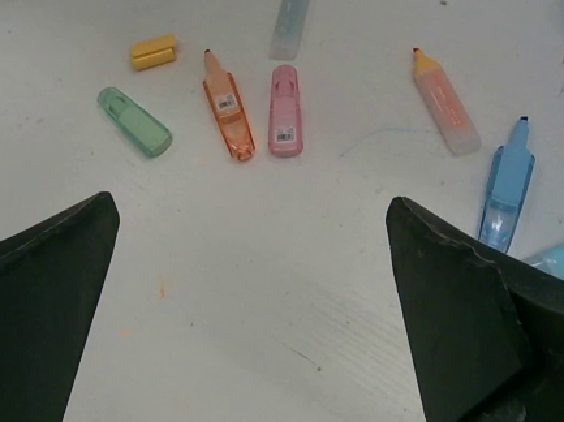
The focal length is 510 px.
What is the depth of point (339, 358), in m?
0.326
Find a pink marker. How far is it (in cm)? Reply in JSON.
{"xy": [285, 100], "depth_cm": 41.4}
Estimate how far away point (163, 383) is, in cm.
33.1
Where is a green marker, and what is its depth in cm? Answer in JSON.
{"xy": [151, 137], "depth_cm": 41.2}
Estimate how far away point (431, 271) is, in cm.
11.2
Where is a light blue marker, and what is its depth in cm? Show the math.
Pixel: (513, 162)
Endpoints: (490, 178), (526, 187)
Size in pixels = √((526 - 490)² + (187 - 178)²) = 37 px
True size ≈ 2.5 cm
Depth = focal length · true size / size in pixels = 510 · 2.5 / 37 = 34.5 cm
